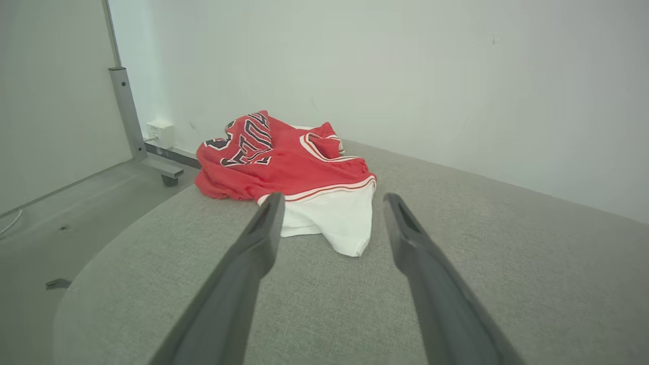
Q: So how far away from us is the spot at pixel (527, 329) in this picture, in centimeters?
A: about 20.1 centimeters
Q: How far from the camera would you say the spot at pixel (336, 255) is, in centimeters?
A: about 24.9 centimeters
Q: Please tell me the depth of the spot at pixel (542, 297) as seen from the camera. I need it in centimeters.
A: about 22.6 centimeters
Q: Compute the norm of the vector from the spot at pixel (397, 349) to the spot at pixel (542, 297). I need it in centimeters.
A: about 16.2 centimeters
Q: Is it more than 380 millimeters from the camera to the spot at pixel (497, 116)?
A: yes
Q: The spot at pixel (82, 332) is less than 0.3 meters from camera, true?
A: yes
